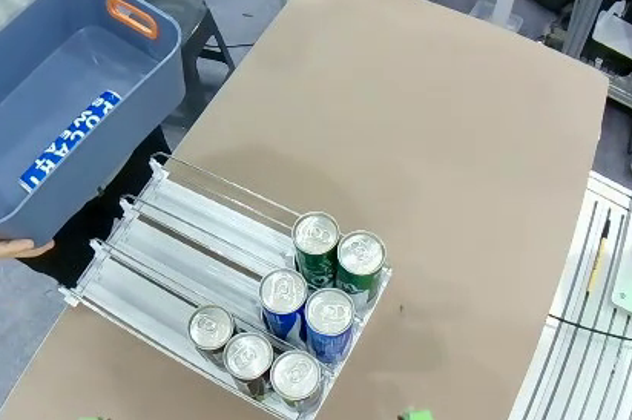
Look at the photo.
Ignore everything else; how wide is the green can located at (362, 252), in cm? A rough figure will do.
I'd estimate 5 centimeters.

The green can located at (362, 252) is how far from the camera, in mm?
Depth: 581 millimeters.

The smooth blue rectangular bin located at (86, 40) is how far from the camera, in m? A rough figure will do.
The depth is 0.64 meters.

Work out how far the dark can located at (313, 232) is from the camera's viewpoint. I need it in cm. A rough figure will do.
It's 60 centimeters away.

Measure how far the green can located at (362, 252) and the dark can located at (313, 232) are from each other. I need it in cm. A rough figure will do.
It comes to 6 centimeters.

